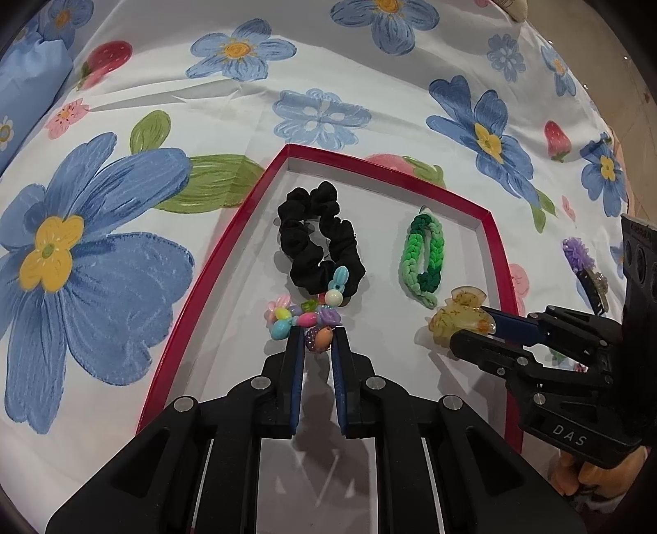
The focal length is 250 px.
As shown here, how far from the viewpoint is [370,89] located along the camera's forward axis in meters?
0.28

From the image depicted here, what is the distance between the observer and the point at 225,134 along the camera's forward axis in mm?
216

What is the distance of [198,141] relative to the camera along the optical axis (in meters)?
0.20

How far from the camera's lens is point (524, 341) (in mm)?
121

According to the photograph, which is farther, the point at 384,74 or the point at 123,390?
the point at 384,74

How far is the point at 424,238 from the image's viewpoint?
0.19m

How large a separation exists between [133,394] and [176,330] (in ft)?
0.17

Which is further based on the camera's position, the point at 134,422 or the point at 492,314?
the point at 492,314

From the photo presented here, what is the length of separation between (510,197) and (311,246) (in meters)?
0.30

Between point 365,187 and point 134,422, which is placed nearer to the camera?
point 134,422

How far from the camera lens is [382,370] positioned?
5.53 inches

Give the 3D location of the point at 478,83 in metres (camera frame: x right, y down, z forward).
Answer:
(0.293, -0.339, 0.292)

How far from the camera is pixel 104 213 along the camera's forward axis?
5.75 inches

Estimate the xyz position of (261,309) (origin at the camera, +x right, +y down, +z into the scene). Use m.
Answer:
(-0.033, 0.023, 0.147)

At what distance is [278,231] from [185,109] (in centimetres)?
20.4

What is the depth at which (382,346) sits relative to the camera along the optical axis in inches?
5.87

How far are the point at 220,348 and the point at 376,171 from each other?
0.19 m

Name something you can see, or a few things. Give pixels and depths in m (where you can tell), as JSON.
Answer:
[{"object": "fuzzy hair clip", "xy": [583, 267]}, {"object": "black scrunchie", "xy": [320, 238]}, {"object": "braided band", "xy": [423, 256]}, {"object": "bedsheet", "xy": [349, 58], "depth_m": 0.269}, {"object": "bead bracelet", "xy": [306, 316]}, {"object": "red tray", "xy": [488, 229], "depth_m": 0.203}]
